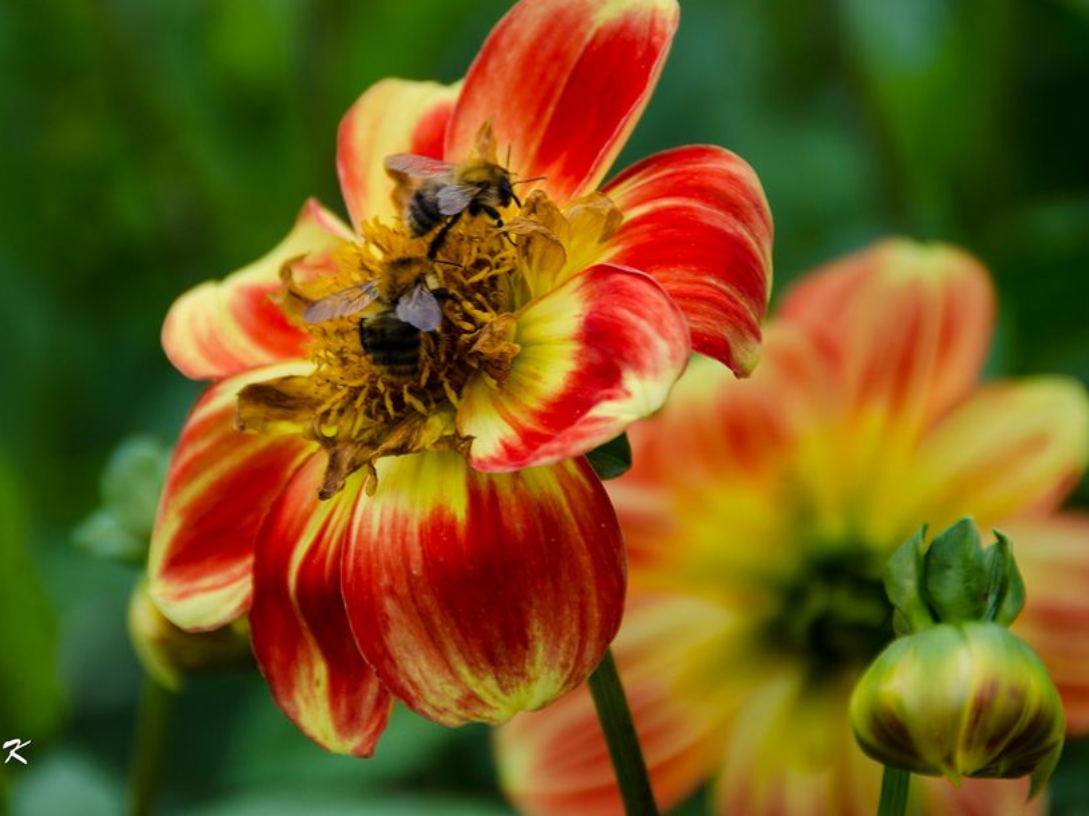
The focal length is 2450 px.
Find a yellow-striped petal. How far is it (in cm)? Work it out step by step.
Location: (481, 582)
Edges: (342, 588), (623, 580)
Size in the image = √((623 - 342)² + (588 - 580)²) = 281 px
Actual size ≈ 2.8 cm
Distance = focal length × actual size / size in the image = 2450 × 2.8 / 281 = 24.4 cm
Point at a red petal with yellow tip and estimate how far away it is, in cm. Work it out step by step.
Location: (314, 620)
Edges: (295, 473), (336, 751)
Size in the image = √((336 - 295)² + (751 - 473)²) = 281 px
Actual size ≈ 3.0 cm
Distance = focal length × actual size / size in the image = 2450 × 3.0 / 281 = 26.2 cm
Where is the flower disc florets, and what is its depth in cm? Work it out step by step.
Location: (444, 353)
Edges: (254, 430), (601, 195)
Size in the image = √((601 - 254)² + (430 - 195)²) = 419 px
Actual size ≈ 4.6 cm
Distance = focal length × actual size / size in the image = 2450 × 4.6 / 419 = 26.9 cm
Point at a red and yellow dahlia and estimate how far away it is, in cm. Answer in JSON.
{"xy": [491, 405], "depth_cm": 26.1}
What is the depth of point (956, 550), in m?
0.251
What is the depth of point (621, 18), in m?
0.272
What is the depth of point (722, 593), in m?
0.317
